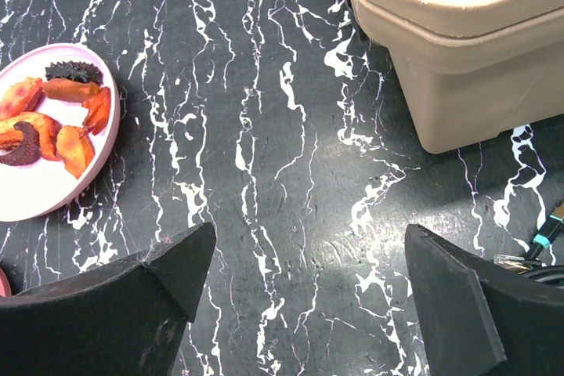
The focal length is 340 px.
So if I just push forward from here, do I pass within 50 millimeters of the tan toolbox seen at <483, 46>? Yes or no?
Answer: no
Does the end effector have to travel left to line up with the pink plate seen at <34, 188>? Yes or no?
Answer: yes
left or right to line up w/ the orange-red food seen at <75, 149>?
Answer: left
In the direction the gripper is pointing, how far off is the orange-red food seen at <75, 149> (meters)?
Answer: 0.172 meters
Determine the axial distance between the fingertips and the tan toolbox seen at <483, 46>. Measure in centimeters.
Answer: 2.4 centimeters
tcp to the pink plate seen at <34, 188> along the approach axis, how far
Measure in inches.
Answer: 6.1 inches
